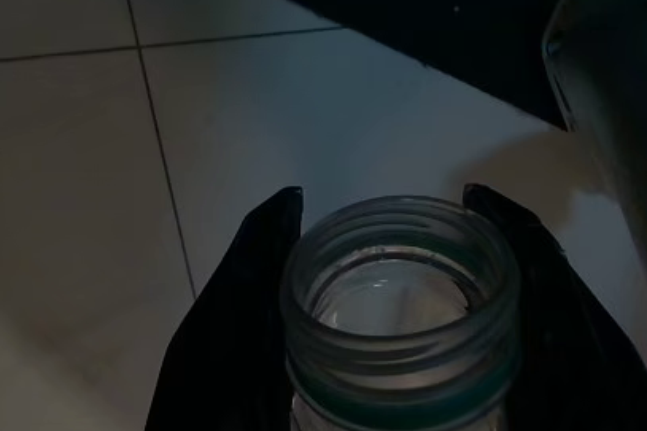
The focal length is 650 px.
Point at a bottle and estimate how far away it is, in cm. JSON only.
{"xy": [417, 260], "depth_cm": 9.1}
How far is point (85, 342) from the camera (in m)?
0.870
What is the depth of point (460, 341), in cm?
7.0
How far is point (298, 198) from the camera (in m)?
0.111
